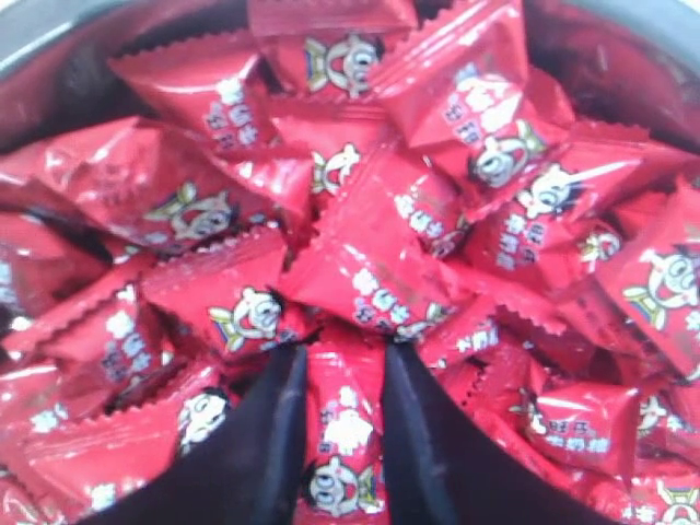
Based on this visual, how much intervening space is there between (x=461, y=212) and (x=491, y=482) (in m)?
0.061

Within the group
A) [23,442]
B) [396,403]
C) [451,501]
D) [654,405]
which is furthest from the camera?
[654,405]

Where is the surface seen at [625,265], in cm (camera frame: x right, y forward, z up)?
(5.4, 10.5, -0.5)

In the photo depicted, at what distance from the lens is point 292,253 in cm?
10.8

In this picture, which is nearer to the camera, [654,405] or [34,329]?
[34,329]

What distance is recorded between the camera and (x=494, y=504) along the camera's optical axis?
0.203 feet

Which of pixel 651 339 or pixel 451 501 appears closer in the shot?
pixel 451 501

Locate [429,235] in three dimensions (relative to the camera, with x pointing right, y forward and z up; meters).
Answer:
(0.017, 0.115, 0.001)

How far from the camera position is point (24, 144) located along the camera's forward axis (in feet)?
0.335

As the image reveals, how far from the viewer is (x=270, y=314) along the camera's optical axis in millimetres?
107

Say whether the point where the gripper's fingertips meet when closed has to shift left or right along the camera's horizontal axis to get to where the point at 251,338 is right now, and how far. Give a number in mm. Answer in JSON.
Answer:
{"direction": "left", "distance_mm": 19}

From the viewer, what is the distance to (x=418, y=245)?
0.364ft

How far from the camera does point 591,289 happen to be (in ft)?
0.354

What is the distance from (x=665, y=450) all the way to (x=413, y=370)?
0.281 ft

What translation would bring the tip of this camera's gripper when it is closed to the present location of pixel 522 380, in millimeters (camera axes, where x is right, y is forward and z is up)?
(43, 12, -2)

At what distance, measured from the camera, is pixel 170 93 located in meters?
0.101

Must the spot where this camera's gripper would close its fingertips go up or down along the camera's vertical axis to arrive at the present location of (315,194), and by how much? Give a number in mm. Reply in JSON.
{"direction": "up", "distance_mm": 41}

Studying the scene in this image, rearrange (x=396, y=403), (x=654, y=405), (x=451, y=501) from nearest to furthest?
(x=451, y=501) < (x=396, y=403) < (x=654, y=405)

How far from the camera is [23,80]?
0.299 feet

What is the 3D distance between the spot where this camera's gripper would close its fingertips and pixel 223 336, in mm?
31

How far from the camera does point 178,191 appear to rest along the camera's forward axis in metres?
0.089

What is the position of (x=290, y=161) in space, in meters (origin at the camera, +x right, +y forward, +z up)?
(-0.011, 0.106, 0.015)

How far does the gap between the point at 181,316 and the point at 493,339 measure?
70mm

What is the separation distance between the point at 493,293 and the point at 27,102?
0.099 m

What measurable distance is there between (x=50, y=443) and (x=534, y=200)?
10.9 centimetres

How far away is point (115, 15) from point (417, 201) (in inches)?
2.48
